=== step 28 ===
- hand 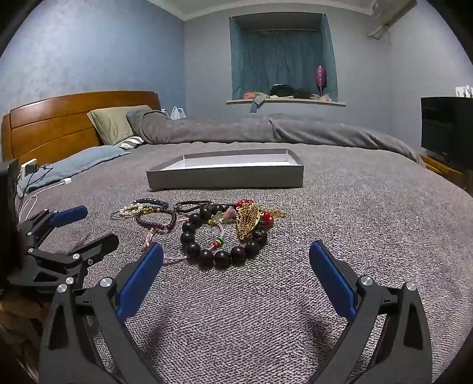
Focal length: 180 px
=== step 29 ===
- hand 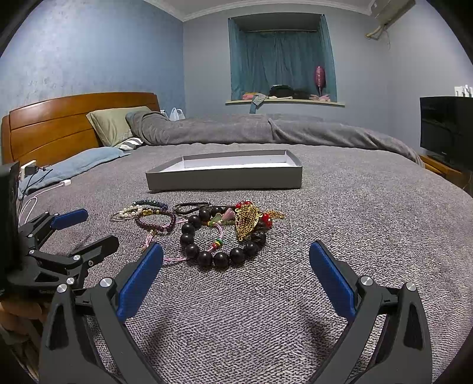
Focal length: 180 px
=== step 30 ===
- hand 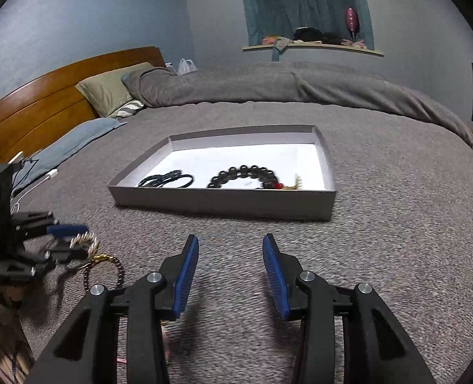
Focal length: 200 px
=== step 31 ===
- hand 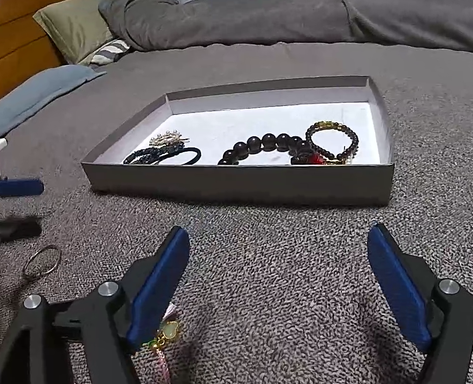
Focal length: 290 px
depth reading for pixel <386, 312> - 124 millimeters
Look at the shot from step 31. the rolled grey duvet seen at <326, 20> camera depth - 620 millimeters
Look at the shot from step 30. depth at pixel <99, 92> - 944 millimeters
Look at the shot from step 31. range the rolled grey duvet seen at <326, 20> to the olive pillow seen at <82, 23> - 1090 millimeters
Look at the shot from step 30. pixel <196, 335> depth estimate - 104 millimeters
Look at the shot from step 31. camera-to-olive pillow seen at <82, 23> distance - 1027 millimeters
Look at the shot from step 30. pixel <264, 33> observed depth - 1768 millimeters
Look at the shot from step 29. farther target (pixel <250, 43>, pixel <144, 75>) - pixel <250, 43>
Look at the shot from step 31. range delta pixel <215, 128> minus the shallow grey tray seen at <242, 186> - 133 millimeters
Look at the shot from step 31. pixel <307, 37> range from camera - 661 millimeters
